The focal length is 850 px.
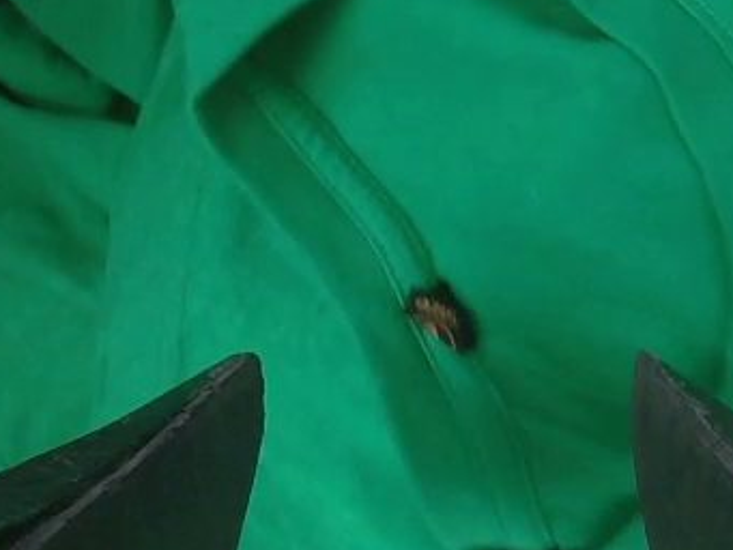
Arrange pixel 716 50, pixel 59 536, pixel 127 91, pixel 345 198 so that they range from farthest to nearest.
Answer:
pixel 127 91 > pixel 345 198 > pixel 716 50 > pixel 59 536

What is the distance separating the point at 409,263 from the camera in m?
0.205

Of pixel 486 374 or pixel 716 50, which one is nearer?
pixel 716 50

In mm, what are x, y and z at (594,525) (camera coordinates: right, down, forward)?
(56, 61, 202)

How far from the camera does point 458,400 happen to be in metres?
0.210

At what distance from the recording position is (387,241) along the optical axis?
0.205m

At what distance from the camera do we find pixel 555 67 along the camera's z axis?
7.44 inches

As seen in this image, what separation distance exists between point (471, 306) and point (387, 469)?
50 millimetres

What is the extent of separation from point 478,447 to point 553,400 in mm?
22

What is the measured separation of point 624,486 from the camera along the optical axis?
201 millimetres

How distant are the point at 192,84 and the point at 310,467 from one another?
0.346 feet

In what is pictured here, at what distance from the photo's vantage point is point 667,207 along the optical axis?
0.620 feet

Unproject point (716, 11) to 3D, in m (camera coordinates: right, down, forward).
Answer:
(0.079, -0.059, 0.181)

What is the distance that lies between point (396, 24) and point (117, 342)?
11.9 centimetres

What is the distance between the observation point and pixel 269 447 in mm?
236

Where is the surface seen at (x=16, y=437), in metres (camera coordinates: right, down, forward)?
(-0.113, 0.053, 0.290)

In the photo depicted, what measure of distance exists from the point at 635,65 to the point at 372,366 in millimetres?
94

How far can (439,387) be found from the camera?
0.204m

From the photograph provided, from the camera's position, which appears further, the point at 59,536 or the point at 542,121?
the point at 542,121

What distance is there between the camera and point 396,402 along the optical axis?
20.6cm

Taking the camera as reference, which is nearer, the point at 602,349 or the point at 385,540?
the point at 602,349

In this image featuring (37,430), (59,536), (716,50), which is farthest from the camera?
(37,430)

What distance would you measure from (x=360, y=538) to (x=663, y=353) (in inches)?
3.90
